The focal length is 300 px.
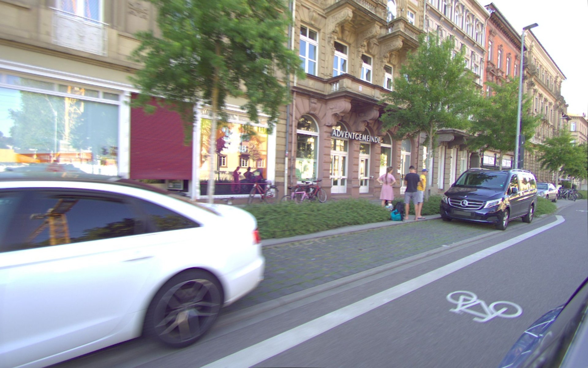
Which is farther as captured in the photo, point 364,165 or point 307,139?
point 364,165

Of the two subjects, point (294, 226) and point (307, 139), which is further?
point (307, 139)

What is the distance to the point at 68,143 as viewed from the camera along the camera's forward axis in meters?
8.79

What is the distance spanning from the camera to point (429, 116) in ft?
40.4

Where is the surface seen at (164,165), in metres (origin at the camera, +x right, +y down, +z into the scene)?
(-4.30, -0.49, 10.39)

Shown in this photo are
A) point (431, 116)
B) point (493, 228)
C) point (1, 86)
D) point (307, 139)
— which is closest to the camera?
point (1, 86)

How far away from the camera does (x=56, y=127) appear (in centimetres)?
858

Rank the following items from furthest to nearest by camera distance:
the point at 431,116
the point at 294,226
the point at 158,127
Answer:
1. the point at 431,116
2. the point at 158,127
3. the point at 294,226

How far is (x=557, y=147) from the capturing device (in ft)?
103

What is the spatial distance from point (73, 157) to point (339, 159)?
11.7 meters

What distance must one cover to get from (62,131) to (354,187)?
1288 cm

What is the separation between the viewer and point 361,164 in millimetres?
19106

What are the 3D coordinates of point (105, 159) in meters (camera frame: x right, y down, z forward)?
(-5.68, -0.61, 9.35)

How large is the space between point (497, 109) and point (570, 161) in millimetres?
20883

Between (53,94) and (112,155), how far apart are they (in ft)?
7.02

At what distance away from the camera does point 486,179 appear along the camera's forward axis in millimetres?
12132

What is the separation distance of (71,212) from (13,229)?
1586 mm

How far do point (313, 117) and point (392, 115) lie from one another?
3819 millimetres

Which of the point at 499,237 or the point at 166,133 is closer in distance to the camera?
the point at 499,237

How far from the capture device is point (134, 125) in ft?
32.0

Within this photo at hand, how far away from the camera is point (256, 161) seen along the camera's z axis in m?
12.9

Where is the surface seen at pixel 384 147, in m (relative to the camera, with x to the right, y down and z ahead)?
(6.29, -2.15, 20.34)

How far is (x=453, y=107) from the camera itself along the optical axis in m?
12.2
